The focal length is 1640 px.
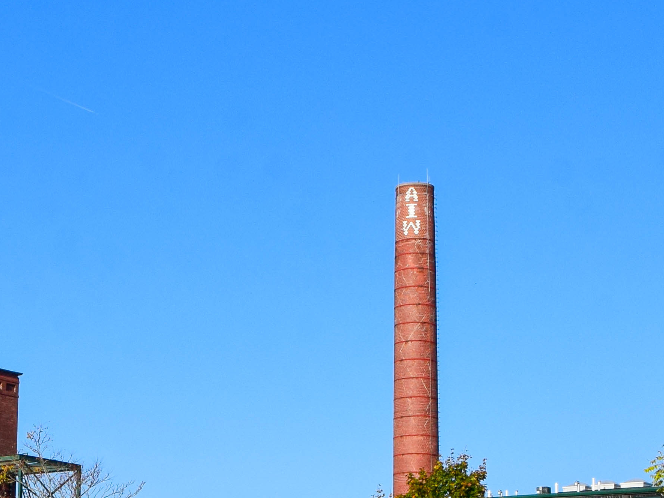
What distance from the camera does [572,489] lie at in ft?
226

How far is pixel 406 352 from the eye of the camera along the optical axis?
62444 mm

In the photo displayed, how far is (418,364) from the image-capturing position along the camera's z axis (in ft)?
204

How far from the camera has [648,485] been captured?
65632 mm

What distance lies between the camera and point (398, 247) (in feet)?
210

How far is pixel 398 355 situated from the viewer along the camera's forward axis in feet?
205

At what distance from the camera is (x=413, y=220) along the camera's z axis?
64.0 m

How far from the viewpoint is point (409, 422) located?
61.6 metres

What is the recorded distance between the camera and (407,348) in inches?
2459
